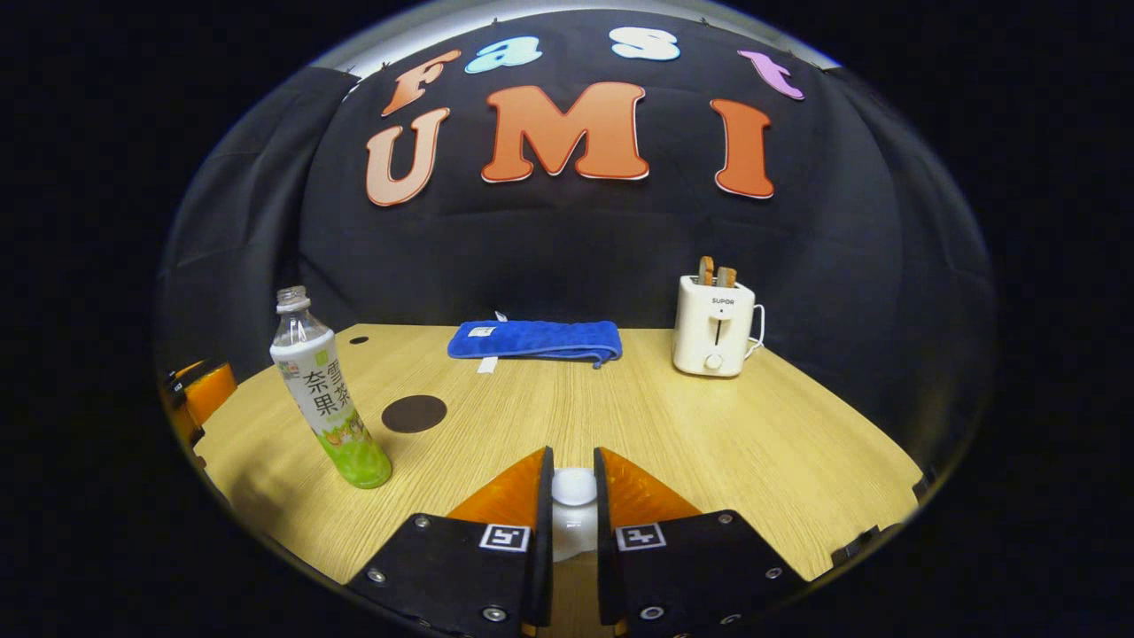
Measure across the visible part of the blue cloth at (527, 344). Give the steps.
Real size ≈ 37.3 cm
Endpoints: (449, 344), (621, 344)
Size in pixels = 621 - 449 = 172 px
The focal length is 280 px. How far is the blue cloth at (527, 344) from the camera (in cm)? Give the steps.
Depth = focal length * real size / size in pixels = 280 * 37.3 / 172 = 60.7 cm
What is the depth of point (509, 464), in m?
0.26
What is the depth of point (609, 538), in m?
0.07
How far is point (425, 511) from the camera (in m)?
0.17
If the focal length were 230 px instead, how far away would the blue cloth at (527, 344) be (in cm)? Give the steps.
Depth = focal length * real size / size in pixels = 230 * 37.3 / 172 = 49.9 cm
